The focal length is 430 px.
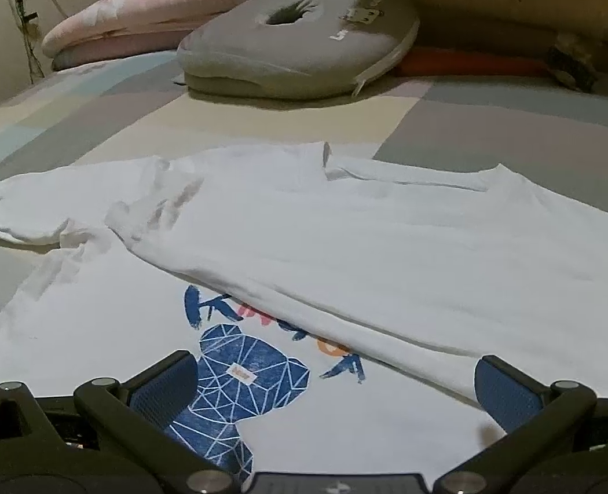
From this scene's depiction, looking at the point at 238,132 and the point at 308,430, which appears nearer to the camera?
the point at 308,430

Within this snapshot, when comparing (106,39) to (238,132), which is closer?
(238,132)

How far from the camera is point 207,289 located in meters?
0.260

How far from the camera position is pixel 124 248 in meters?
0.309

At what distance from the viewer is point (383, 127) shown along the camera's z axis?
411 millimetres

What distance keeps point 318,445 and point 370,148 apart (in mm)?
274

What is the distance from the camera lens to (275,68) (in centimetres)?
47.1

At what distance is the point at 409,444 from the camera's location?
0.163 meters

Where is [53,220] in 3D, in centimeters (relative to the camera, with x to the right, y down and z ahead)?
(-23.7, -2.6, 35.8)

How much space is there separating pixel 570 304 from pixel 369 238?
12.6cm

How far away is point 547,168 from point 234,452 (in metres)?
0.316

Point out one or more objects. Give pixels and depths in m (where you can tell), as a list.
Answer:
- bed (468, 131): 0.381 m
- grey ring-shaped cushion (294, 51)
- soft white cotton T-shirt (410, 264): 0.239 m

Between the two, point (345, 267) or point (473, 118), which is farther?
point (473, 118)

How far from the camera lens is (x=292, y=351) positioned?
0.211 m

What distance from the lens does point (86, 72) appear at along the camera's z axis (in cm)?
95.5

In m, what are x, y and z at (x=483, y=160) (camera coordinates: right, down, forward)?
(0.150, -0.073, 0.336)

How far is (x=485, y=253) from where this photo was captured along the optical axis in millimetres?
236

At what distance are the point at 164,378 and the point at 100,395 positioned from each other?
0.095 feet
